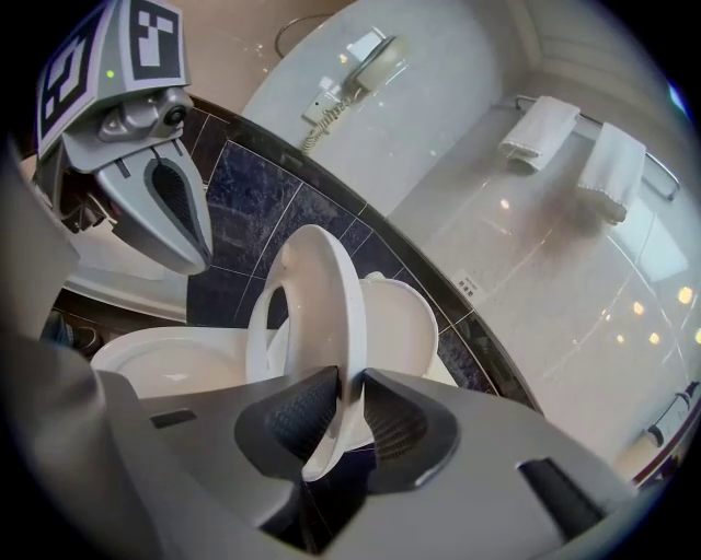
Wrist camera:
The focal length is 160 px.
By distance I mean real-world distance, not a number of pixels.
Give an estimate of the distance between the spot at <331, 245> and the spot at <466, 339>. 40.9 centimetres.
Give an estimate of the distance between the spot at <311, 141> and the spot at <351, 359>. 44.1 centimetres.
Give an estimate of the distance between the spot at <473, 263> and the spot at <239, 347>. 69.1 centimetres.
Let me know the depth of the spot at <466, 339>. 35.1 centimetres.
